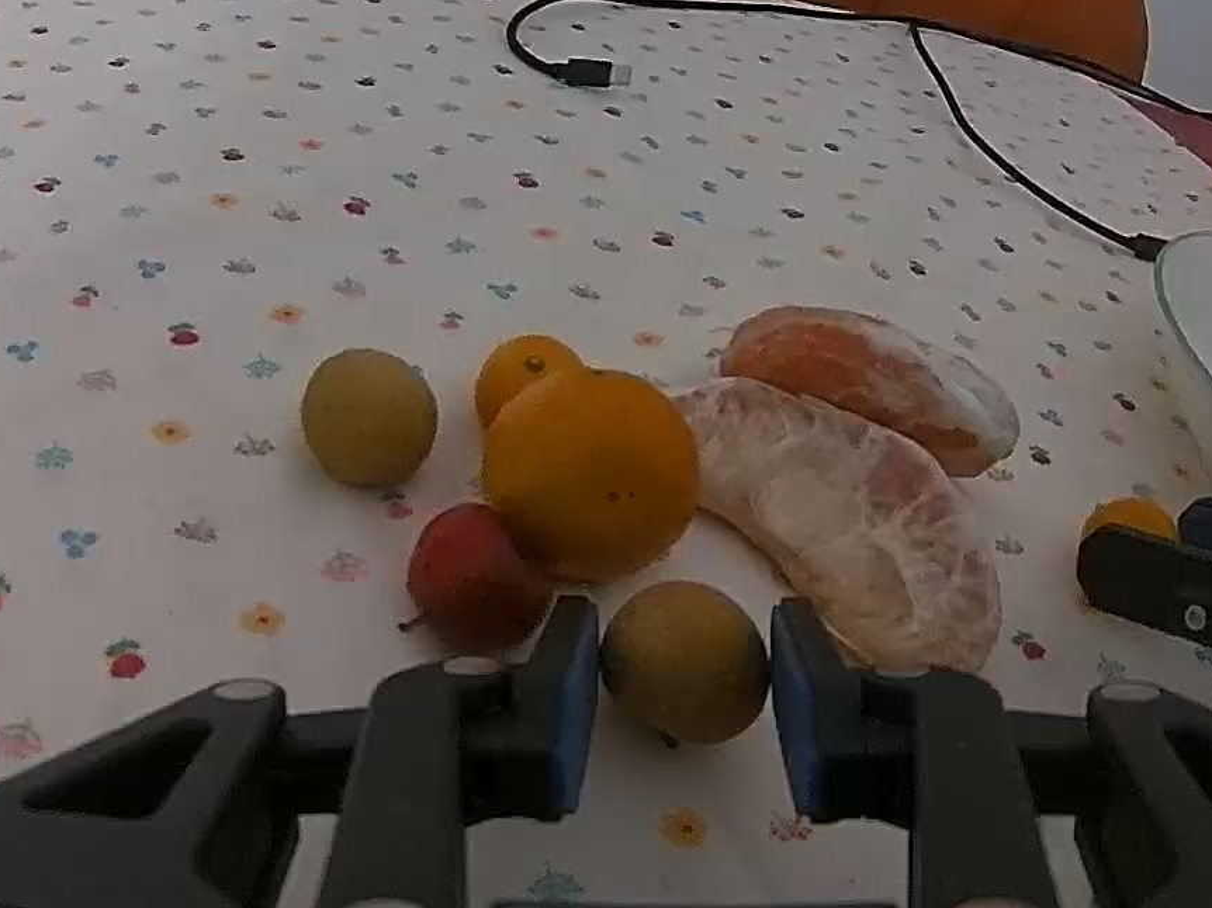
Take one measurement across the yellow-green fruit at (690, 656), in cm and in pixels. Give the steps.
Physical size ≈ 2.1 cm
Edges: (652, 728), (723, 596)
Size in the image = √((723 - 652)² + (728 - 596)²) = 150 px
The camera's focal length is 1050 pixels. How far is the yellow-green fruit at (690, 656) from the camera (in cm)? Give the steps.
Depth = focal length × physical size / size in the image = 1050 × 2.1 / 150 = 14.7 cm
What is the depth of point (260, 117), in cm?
29.7
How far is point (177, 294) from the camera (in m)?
0.22
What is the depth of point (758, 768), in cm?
16.9
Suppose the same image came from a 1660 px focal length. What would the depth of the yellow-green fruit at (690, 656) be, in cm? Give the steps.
Depth = focal length × physical size / size in the image = 1660 × 2.1 / 150 = 23.2 cm
